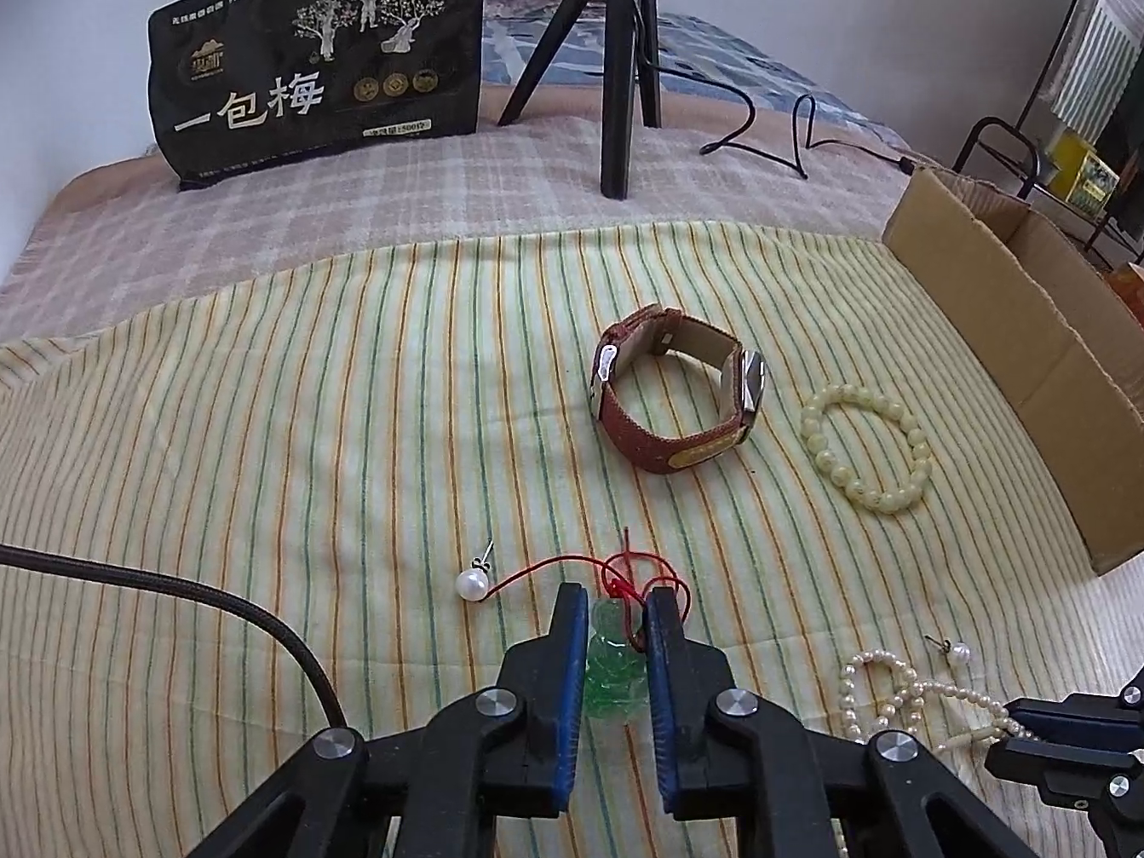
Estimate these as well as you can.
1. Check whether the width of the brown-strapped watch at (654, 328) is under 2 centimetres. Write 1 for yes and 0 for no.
0
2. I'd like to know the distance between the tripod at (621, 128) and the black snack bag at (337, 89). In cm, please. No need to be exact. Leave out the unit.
19
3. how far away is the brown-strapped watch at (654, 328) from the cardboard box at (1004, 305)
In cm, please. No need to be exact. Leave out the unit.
19
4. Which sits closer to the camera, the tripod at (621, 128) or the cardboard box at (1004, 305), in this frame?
cardboard box
